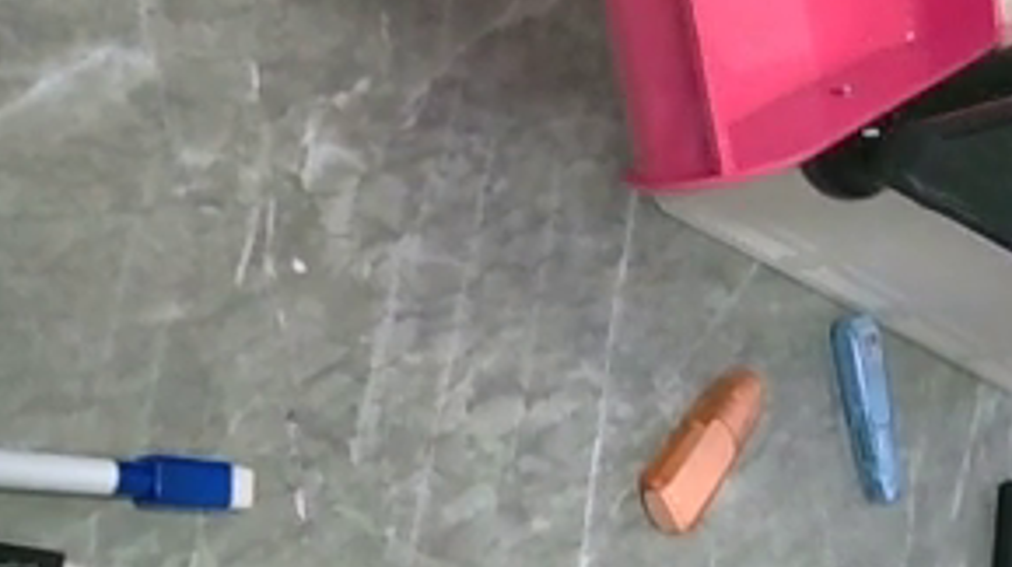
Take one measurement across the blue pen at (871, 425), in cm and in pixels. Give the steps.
Physical size: about 8.4 cm
Opposite edges: (851, 321), (886, 503)
Size in pixels = sqrt((886 - 851)^2 + (503 - 321)^2) = 185 px
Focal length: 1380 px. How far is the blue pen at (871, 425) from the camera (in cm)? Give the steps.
Depth = focal length * physical size / size in pixels = 1380 * 8.4 / 185 = 62.7 cm
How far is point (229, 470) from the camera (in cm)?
36.2
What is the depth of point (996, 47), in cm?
39.7
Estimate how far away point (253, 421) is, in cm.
38.4
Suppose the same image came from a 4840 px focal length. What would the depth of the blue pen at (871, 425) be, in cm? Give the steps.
Depth = focal length * physical size / size in pixels = 4840 * 8.4 / 185 = 219.8 cm
